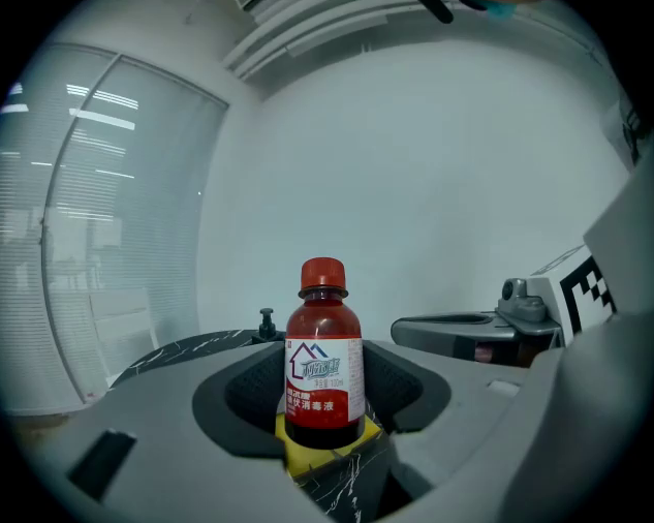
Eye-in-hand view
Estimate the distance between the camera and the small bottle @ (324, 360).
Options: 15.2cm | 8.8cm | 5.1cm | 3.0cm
8.8cm
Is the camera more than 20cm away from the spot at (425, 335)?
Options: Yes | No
No
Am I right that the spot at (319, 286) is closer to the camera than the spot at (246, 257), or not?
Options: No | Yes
Yes
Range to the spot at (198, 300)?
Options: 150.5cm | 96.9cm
96.9cm
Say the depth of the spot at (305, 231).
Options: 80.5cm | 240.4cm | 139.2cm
80.5cm
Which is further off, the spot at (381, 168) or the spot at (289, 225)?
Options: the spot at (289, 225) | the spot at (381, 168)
the spot at (289, 225)
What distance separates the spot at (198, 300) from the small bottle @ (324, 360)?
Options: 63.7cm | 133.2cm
133.2cm
